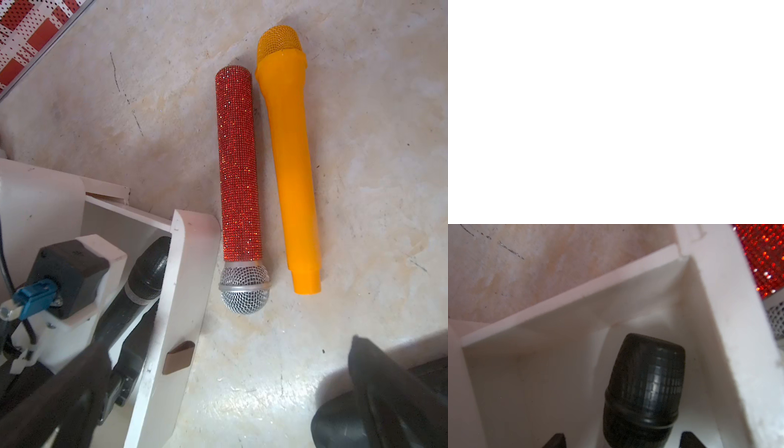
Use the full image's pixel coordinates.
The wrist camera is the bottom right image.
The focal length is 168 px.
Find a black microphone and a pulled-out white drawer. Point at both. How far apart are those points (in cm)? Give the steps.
Black microphone: at (642, 389), depth ≈ 8.2 cm
Pulled-out white drawer: at (724, 328), depth ≈ 5.6 cm
Gap in the image plane ≈ 3.5 cm
Depth gap = 8.2 − 5.6 = 2.6 cm
Total distance = √(gap in the image plane² + depth gap²) = √(3.5² + 2.6²) = 4.4 cm
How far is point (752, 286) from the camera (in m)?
0.054
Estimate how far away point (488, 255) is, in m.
0.185
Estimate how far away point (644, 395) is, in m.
0.082
